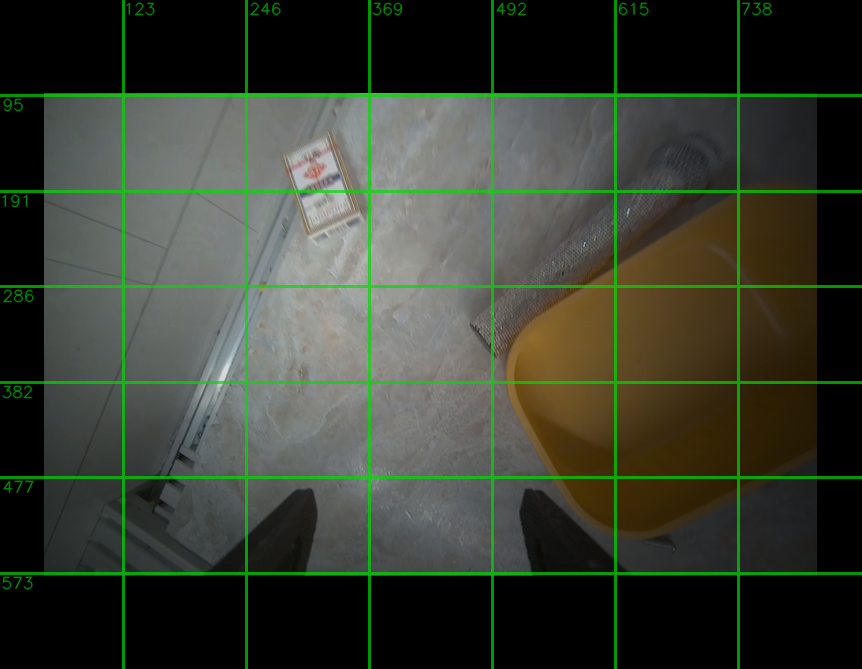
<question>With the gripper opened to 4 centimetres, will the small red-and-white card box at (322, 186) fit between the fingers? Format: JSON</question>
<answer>{"answer": false}</answer>
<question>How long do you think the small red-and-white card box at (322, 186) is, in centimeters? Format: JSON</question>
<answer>{"answer_cm": 8.7}</answer>
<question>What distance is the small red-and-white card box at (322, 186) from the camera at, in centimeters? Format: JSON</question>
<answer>{"answer_cm": 27.1}</answer>
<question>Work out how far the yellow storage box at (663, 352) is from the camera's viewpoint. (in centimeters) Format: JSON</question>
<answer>{"answer_cm": 24.2}</answer>
